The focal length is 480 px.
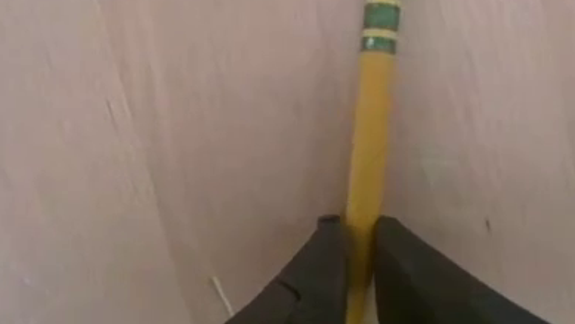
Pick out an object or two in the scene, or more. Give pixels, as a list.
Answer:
- pencil (370,99)

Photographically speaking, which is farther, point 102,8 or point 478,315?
point 102,8

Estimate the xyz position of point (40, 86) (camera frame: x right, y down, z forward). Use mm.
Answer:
(-46, -14, 93)

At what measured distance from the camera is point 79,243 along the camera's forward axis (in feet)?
0.32

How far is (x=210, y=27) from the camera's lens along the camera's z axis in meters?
0.09

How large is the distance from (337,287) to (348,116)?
32 millimetres

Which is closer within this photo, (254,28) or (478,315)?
(478,315)

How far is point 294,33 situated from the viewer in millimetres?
88

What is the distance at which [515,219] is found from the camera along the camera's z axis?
8.9 centimetres

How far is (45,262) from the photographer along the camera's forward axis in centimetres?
9.7

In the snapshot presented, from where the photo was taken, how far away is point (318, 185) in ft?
0.30

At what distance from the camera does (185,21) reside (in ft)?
0.29

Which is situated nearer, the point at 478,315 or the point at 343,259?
the point at 478,315

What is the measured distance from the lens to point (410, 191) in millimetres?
90

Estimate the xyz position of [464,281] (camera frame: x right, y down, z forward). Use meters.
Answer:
(0.028, 0.019, 0.073)

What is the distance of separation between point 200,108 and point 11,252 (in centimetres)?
4.8
